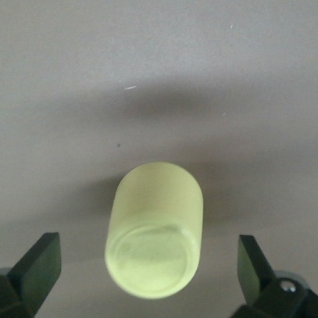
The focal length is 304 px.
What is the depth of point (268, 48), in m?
0.238
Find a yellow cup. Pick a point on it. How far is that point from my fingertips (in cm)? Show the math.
Where the fingertips would meet: pixel (152, 241), depth ≈ 16.4 cm
Yellow cup: pixel (155, 231), depth ≈ 16.8 cm
Forward = object depth - fingertip depth = 16.8 - 16.4 = 0.4 cm
Right of the fingertips ≈ 0.2 cm
Down from the fingertips ≈ -0.4 cm
Total distance = √(forward² + right² + down²) = √(0.4² + 0.2² + (-0.4)²) = 0.6 cm
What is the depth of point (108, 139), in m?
0.249
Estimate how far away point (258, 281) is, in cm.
11.4
